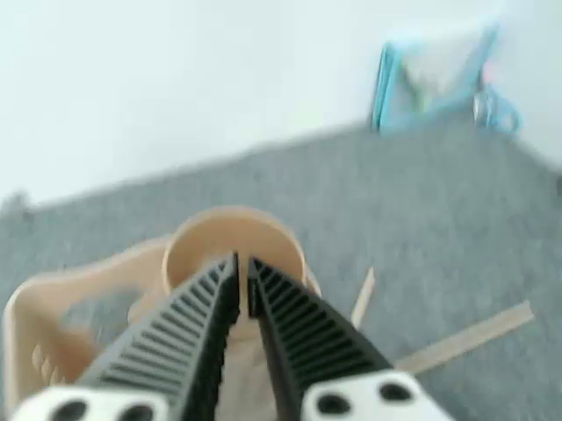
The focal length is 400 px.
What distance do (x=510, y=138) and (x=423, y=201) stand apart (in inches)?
9.16

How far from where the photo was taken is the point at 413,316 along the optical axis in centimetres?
38.2

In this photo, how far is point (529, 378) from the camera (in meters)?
0.35

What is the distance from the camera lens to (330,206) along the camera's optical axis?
0.47 meters

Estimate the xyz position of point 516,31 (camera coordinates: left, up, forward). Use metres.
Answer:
(-0.363, 0.277, 0.608)

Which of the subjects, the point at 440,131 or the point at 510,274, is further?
the point at 440,131

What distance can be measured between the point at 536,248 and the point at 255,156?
0.35 metres

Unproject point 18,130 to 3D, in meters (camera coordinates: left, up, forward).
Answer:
(0.245, 0.077, 0.372)

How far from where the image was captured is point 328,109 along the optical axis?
571 millimetres

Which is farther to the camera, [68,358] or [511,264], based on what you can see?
[511,264]

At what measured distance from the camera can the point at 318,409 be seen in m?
0.07

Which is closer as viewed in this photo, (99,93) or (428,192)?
(99,93)

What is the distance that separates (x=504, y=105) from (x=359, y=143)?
0.932ft

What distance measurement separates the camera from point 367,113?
0.62 m

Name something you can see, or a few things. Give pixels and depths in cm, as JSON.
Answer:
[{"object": "paper cups", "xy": [233, 241], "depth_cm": 24.4}]

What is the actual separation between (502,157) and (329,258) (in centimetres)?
33.6

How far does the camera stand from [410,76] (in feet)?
1.91

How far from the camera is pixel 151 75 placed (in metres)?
0.41
